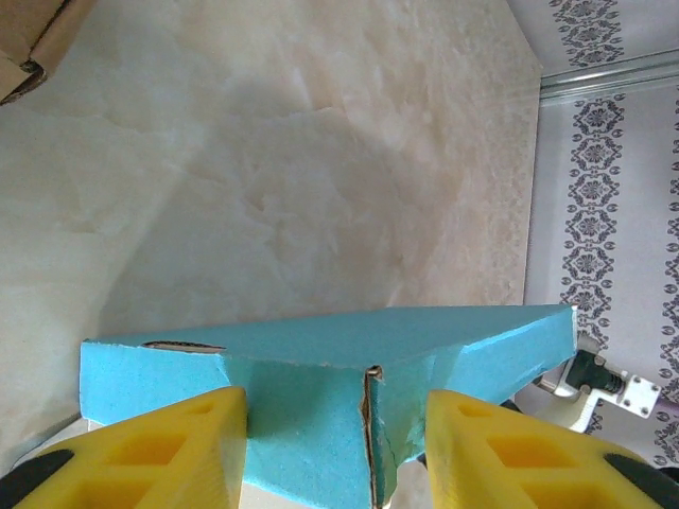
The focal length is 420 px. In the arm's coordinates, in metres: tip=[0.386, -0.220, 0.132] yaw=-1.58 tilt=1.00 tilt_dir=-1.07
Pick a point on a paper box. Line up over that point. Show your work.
Paper box: at (337, 384)
Where the gripper would land: (336, 410)
Offset right in the picture ~ -0.008 m
Offset up in the picture ~ 0.009 m
Picture right, in the arm's axes = (cos(yaw), sin(yaw)) = (cos(-1.58), sin(-1.58)) = (-0.009, -1.000)
Picture up, in the arm's axes = (-sin(yaw), cos(yaw)) = (1.000, -0.009)
Move = offset right * picture right + offset up * picture up = -0.008 * (-0.009, -1.000) + 0.009 * (1.000, -0.009) = (0.009, 0.008) m
Goal = tip + move = (0.386, -0.220) + (0.009, 0.008) = (0.395, -0.212) m
Length of the move = sqrt(0.009**2 + 0.008**2) = 0.012 m
Lined up already (within 0.02 m)? 0.012 < 0.02, so yes
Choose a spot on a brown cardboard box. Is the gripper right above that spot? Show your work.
Brown cardboard box: at (38, 29)
Where the gripper would land: (336, 410)
Offset right in the picture ~ -0.036 m
Offset up in the picture ~ 0.089 m
Picture right, in the arm's axes = (cos(yaw), sin(yaw)) = (cos(-1.58), sin(-1.58)) = (-0.009, -1.000)
Picture up, in the arm's axes = (-sin(yaw), cos(yaw)) = (1.000, -0.009)
Move = offset right * picture right + offset up * picture up = -0.036 * (-0.009, -1.000) + 0.089 * (1.000, -0.009) = (0.089, 0.035) m
Goal = tip + move = (0.386, -0.220) + (0.089, 0.035) = (0.475, -0.185) m
Length of the move = sqrt(0.089**2 + 0.035**2) = 0.096 m
Lined up (within 0.02 m)? 0.096 >= 0.02, so no
